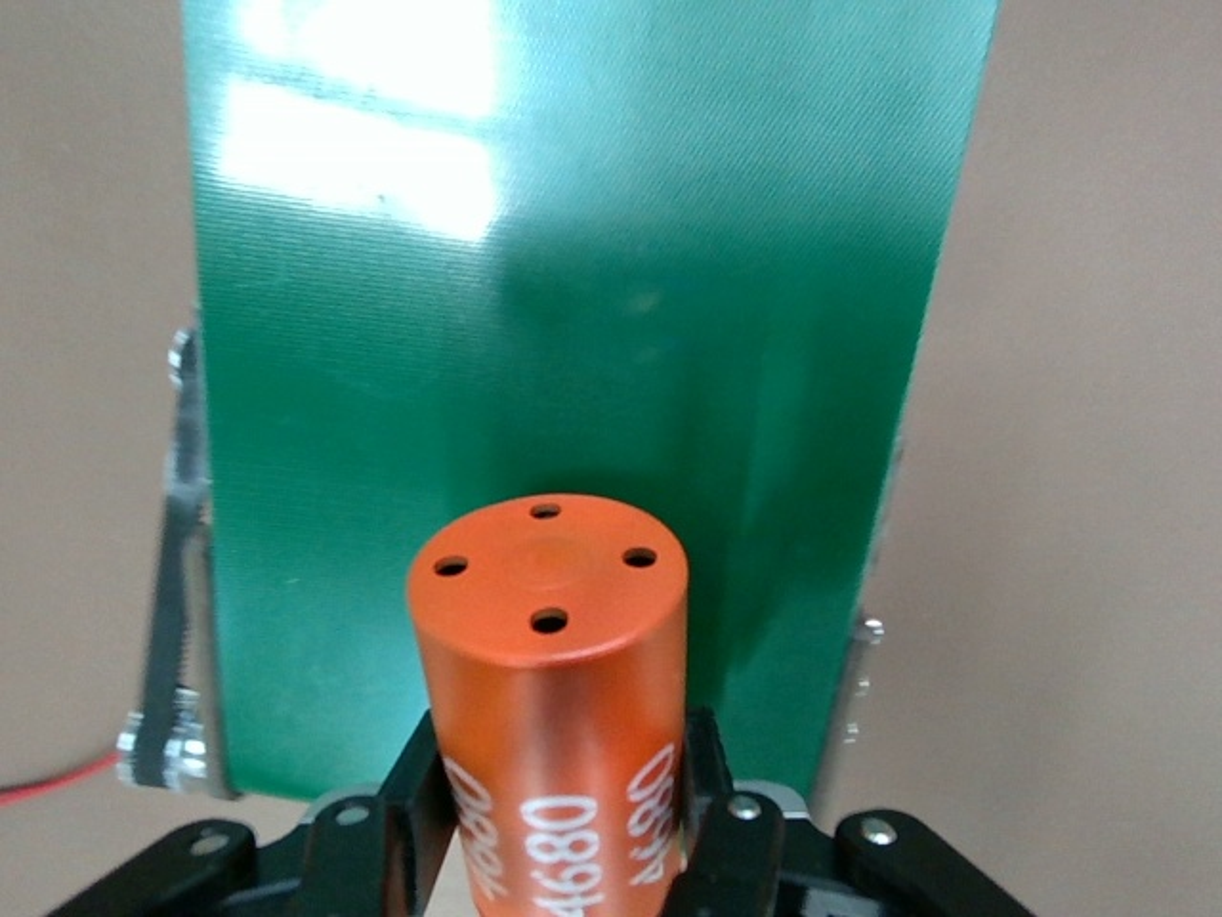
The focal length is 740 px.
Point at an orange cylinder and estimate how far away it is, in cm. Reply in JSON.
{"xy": [545, 600], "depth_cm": 11.5}
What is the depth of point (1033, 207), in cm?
20.0
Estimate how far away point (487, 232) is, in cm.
14.4
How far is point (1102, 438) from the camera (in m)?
0.22
